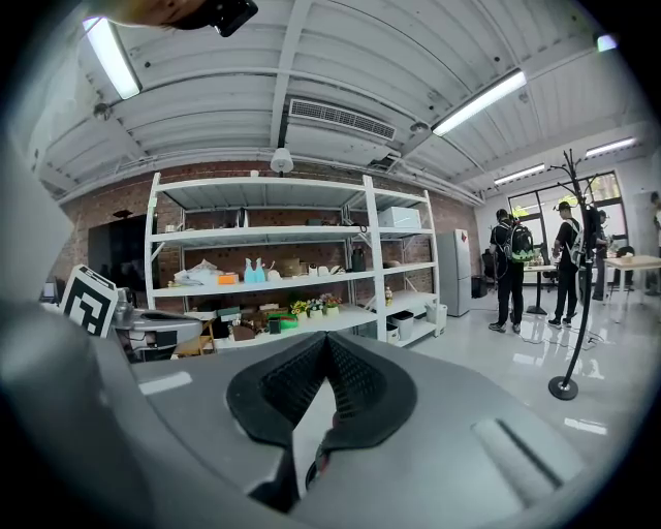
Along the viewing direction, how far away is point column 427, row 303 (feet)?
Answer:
6 feet.
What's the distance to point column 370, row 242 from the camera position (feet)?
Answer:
5 feet.
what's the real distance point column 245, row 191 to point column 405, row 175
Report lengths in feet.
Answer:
8 feet.
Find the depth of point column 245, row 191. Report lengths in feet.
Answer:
4 feet.
